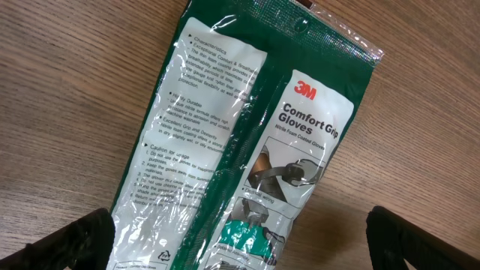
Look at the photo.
**In 3D, how far are the fingertips from the green packet at column 268, row 64? A rough figure will do.**
roughly 10 centimeters

